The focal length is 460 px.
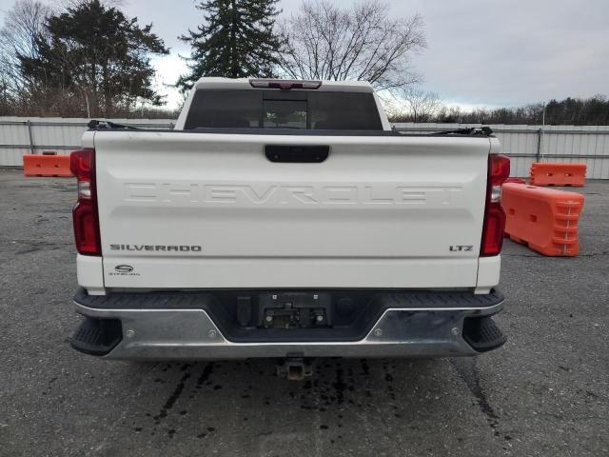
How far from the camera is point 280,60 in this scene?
33.7 m

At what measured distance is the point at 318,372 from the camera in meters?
3.46

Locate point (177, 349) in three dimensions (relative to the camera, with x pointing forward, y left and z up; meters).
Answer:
(2.43, 0.67, -0.64)

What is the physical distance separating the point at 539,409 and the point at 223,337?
211cm

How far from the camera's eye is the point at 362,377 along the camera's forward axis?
11.2ft

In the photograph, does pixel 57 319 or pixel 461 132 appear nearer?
pixel 461 132

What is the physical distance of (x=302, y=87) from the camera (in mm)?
4223

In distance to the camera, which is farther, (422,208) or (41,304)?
(41,304)

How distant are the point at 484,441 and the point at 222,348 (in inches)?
63.5

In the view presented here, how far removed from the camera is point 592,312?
477cm

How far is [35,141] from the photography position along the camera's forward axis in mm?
22094

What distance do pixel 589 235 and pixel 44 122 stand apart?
22.5 m

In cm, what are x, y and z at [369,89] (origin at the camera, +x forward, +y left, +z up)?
(449, -63, 135)

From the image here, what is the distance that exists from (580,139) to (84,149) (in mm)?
23089

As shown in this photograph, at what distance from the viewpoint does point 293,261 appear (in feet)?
8.26

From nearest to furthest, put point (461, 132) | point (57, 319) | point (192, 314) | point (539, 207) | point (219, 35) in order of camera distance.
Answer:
point (192, 314)
point (461, 132)
point (57, 319)
point (539, 207)
point (219, 35)

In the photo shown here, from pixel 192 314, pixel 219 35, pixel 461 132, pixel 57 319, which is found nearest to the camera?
pixel 192 314

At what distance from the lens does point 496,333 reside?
2.70 metres

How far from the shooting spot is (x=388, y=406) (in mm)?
3049

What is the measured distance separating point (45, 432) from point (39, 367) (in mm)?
935

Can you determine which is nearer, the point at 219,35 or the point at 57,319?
the point at 57,319

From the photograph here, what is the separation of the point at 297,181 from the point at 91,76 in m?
37.1

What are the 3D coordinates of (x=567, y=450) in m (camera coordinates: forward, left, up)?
(2.59, -1.47, -1.24)
